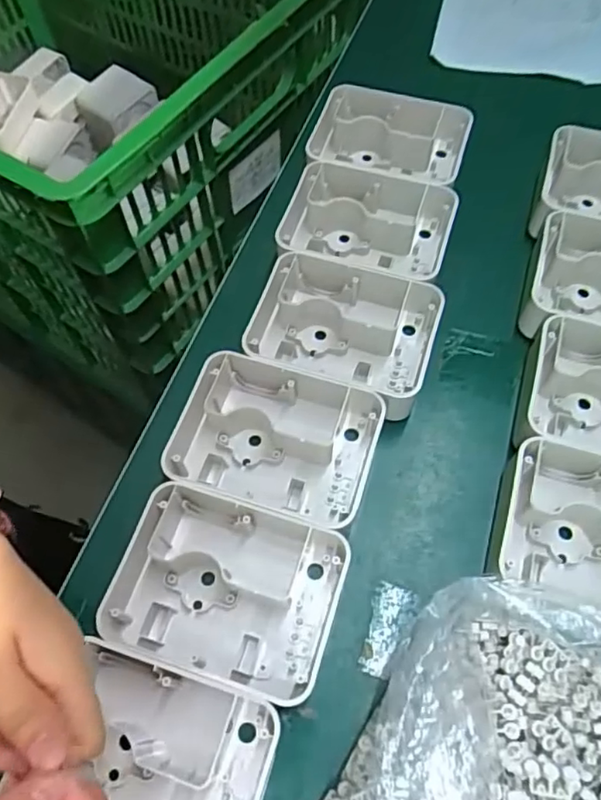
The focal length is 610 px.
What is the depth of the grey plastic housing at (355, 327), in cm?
44.9
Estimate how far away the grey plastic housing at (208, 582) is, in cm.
36.9
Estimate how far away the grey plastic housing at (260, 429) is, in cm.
41.2
